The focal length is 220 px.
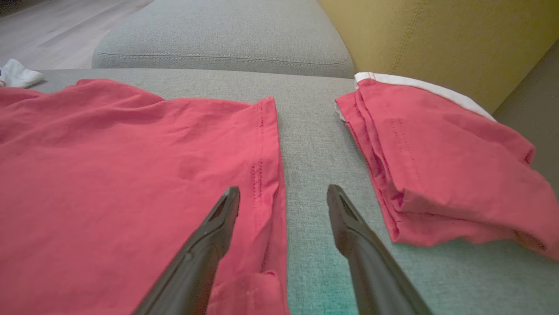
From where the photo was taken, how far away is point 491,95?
408mm

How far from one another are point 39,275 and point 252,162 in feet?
0.41

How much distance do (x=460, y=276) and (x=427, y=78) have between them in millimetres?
394

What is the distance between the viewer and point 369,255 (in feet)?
0.23

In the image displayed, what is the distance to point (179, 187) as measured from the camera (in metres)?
0.14

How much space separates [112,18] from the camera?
5.073ft

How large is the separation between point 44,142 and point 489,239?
29.9 cm

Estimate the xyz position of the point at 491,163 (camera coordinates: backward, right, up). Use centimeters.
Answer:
(-13.4, 13.9, 0.7)

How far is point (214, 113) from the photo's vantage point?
0.18m

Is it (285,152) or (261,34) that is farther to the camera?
(261,34)

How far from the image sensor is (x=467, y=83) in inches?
15.40

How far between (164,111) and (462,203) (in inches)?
8.50

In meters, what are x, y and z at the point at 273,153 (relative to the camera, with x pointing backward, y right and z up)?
(-0.152, -0.004, 0.015)

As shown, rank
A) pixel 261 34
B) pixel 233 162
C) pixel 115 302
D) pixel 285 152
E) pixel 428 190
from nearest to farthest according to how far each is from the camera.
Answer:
pixel 115 302, pixel 428 190, pixel 233 162, pixel 285 152, pixel 261 34

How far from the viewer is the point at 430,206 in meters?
0.12

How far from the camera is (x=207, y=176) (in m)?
0.14

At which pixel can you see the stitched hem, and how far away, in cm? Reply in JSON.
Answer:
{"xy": [258, 166], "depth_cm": 14.5}

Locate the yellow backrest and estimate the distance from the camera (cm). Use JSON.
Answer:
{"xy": [436, 34], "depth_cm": 33.5}
